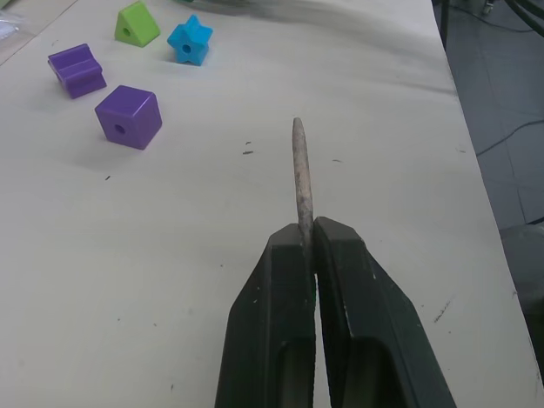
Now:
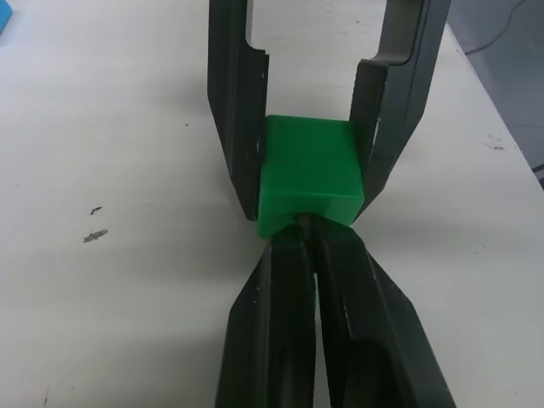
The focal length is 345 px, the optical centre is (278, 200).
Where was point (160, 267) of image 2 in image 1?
[275, 169]
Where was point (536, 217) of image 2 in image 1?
[472, 186]
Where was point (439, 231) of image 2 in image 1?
[414, 181]
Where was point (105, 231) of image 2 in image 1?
[251, 152]
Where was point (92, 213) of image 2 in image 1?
[246, 144]
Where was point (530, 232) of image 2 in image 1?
[465, 192]
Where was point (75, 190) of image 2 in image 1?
[238, 133]
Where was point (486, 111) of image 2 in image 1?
[462, 134]
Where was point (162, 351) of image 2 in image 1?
[273, 198]
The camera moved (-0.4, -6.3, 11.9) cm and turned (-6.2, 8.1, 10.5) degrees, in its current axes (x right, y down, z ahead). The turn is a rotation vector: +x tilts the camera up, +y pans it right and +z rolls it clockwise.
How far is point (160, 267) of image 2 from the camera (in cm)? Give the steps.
Match in image 1: (275, 169)
Lens distortion: small
Corrected for the turn = (275, 169) rotated by (6.2, -8.1, -10.5) degrees = (216, 136)
Disparity in y = 136 - 267 = -131 px
Pixels from centre = 136 - 200 = -64 px
Depth = (focal length × move down - pixels from centre × move ahead) / disparity = (345 × (-6.3) - (-64) × 11.9) / (-131) = (-2173.5 - (-761.6)) / (-131) = -1411.9 / (-131) = 10.8 cm
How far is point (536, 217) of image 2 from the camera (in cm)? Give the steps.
Match in image 1: (472, 186)
Lens distortion: small
Corrected for the turn = (472, 186) rotated by (6.2, -8.1, -10.5) degrees = (406, 121)
Disparity in x = 406 - 536 = -130 px
Pixels from centre = 406 - 278 = 128 px
Depth = (focal length × move right - pixels from centre × move ahead) / disparity = (345 × (-0.4) - 128 × 11.9) / (-130) = (-138 - 1523.2) / (-130) = -1661.2 / (-130) = 12.8 cm
